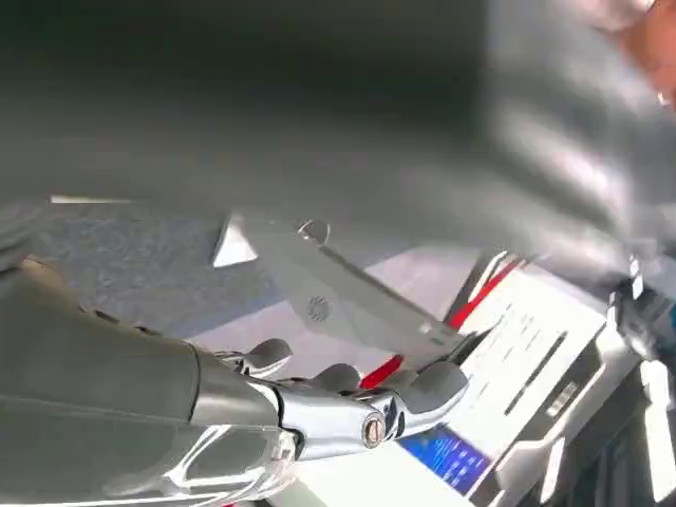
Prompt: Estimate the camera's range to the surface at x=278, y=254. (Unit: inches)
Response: 67 inches

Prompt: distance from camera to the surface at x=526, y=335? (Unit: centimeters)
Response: 576 centimeters

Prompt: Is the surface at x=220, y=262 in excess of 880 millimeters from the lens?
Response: yes

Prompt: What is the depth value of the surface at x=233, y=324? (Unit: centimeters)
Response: 227 centimeters

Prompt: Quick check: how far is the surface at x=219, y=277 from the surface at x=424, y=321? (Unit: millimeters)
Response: 923 millimeters

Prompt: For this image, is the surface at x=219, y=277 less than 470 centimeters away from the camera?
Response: yes

